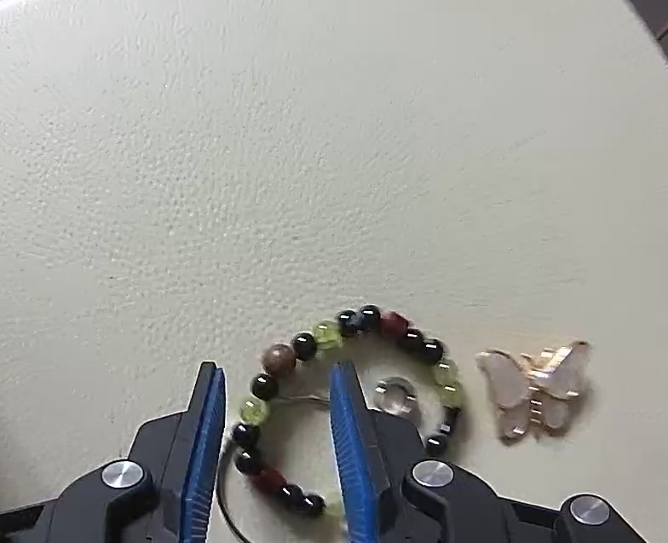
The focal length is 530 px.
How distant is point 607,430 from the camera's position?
0.548 ft

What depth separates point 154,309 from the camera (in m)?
0.147

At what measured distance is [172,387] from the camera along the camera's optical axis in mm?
143

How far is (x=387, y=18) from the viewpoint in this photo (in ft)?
0.618

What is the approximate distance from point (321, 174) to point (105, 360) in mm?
89

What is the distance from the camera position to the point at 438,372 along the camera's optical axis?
6.28 inches

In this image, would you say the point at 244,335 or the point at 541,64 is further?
the point at 541,64

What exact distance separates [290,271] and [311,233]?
14mm

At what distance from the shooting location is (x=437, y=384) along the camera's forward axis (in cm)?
15.9

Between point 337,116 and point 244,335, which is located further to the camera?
point 337,116

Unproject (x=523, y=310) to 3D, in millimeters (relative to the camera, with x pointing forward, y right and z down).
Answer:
(171, 65, 14)

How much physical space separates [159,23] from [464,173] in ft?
0.404

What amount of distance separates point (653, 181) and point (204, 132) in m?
0.186

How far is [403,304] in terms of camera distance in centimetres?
16.3

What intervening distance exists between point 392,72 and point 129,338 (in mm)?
129

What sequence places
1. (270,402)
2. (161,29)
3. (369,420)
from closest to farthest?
(369,420) → (270,402) → (161,29)

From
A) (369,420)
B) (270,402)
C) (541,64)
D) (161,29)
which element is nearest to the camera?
(369,420)

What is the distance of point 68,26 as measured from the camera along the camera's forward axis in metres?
0.162

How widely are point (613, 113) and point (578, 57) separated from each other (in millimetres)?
30

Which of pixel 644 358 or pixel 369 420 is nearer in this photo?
pixel 369 420

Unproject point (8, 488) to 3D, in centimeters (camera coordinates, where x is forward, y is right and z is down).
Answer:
(12.4, -9.4, 6.6)

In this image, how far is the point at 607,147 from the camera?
195mm

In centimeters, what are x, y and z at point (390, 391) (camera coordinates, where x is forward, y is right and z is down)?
(15.6, 1.8, 3.6)
